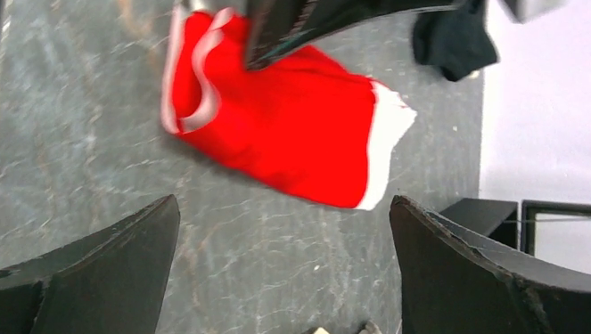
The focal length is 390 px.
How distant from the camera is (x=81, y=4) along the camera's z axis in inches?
6.61

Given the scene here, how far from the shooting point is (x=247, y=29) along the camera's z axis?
0.205m

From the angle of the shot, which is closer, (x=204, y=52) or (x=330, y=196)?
(x=204, y=52)

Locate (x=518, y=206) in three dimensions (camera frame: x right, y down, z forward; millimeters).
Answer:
(327, 57, 570)

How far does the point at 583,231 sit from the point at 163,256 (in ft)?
2.060

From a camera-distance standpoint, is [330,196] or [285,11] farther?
[330,196]

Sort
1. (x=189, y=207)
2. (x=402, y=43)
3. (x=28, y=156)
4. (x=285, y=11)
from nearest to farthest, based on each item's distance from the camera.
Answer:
(x=28, y=156), (x=285, y=11), (x=189, y=207), (x=402, y=43)

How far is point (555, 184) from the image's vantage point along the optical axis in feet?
2.081

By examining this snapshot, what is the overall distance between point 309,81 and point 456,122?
39.5 centimetres

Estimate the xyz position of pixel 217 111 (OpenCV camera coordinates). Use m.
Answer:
(-0.038, -0.027, 0.188)

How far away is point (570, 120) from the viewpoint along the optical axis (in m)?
0.629

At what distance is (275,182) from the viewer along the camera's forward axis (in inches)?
10.10

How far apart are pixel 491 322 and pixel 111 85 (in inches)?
6.97

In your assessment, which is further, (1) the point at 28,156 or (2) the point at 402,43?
(2) the point at 402,43

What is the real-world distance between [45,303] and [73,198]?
0.382ft

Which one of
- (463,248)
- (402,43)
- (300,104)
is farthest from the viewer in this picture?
(402,43)

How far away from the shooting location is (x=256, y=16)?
19.0cm

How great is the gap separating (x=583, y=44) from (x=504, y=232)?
0.342m

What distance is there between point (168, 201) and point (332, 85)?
0.552 ft

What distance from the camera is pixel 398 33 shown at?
0.416 meters

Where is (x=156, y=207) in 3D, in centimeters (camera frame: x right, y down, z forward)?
(-4.5, 1.3, 12.5)

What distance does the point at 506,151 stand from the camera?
0.680 m

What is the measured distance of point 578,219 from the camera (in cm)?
55.7
